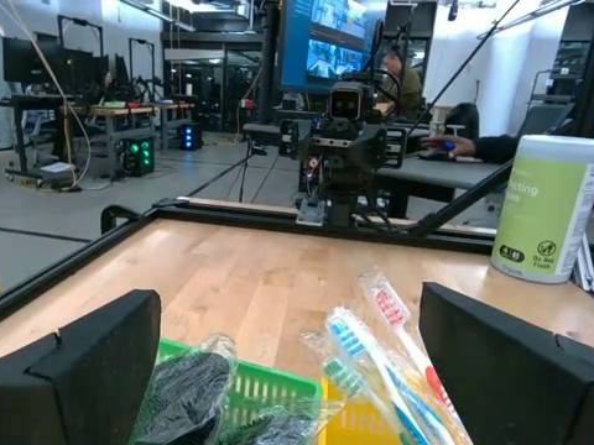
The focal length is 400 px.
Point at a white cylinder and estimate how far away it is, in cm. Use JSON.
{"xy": [561, 162], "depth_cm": 54.5}
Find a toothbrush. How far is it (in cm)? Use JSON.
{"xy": [357, 341], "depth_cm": 28.3}
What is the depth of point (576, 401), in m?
0.060
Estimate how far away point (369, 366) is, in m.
0.279
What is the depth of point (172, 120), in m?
6.198
